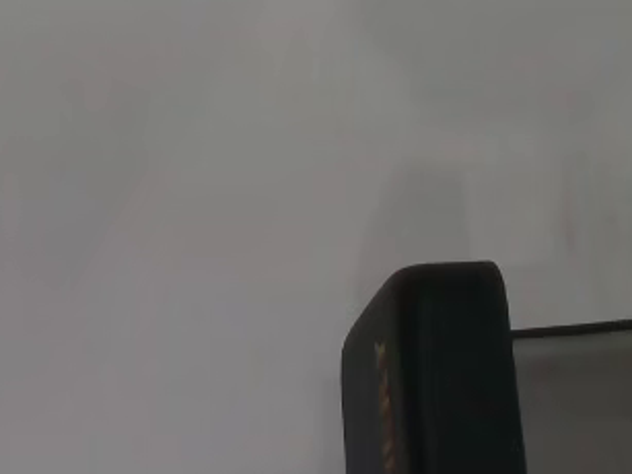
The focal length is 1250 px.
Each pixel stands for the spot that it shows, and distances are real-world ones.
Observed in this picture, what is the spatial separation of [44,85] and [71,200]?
1.70 inches

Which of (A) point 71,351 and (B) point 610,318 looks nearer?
(B) point 610,318

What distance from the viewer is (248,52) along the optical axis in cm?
36.6

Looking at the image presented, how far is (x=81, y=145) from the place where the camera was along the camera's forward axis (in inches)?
15.04

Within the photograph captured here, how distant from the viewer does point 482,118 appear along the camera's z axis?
33.1 centimetres

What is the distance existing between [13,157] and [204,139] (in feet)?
0.23

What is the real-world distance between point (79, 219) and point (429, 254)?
11.1 cm

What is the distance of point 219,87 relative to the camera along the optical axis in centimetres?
36.7

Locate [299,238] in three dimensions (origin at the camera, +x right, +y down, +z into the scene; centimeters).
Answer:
(-0.4, 0.0, 34.3)

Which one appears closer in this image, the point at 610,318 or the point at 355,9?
the point at 610,318

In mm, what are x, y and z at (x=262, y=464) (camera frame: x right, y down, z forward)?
(-14, 58, 328)

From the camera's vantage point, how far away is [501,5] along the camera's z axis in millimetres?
338

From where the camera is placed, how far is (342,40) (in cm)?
35.5

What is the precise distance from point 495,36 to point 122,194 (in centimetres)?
11.7

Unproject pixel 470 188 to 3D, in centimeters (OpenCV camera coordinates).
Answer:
(3.9, -1.3, 32.7)

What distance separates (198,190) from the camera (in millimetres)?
360

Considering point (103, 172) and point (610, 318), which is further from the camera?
point (103, 172)

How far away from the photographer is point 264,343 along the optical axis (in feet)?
1.11

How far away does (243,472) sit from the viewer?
330mm

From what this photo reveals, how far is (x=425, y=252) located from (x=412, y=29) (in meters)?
0.06

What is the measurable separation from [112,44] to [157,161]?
46mm
